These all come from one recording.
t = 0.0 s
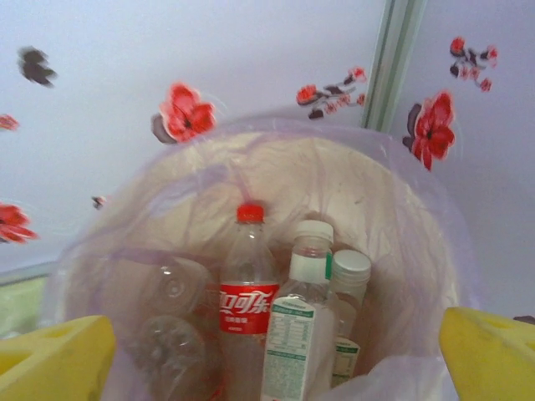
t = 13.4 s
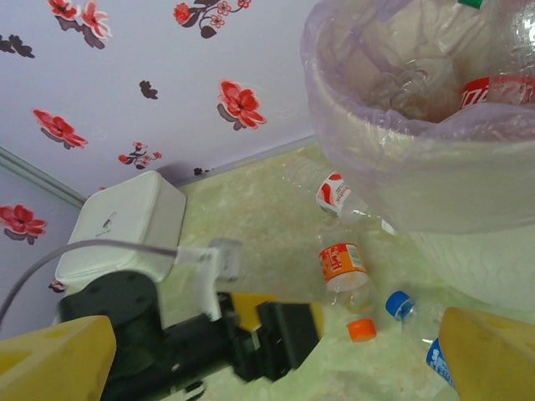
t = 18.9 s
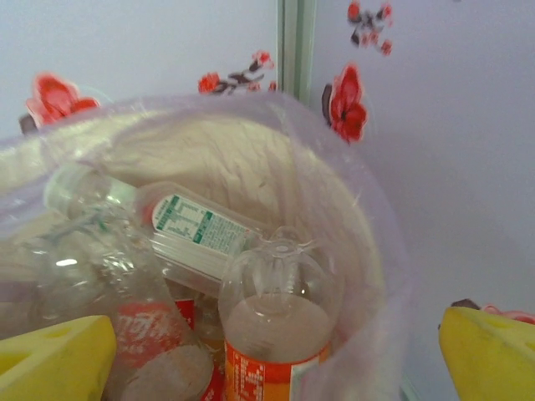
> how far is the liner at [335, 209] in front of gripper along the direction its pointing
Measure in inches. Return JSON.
{"result_in": 3.7}
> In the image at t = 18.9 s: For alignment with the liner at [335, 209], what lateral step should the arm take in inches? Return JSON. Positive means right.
{"right_in": 1.3}
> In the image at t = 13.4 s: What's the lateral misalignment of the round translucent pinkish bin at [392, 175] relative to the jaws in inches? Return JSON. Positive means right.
{"right_in": 2.4}
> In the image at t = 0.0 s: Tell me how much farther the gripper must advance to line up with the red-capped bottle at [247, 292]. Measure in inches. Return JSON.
{"result_in": 7.1}
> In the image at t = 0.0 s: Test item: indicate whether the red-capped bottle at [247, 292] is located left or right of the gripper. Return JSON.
{"result": "left"}
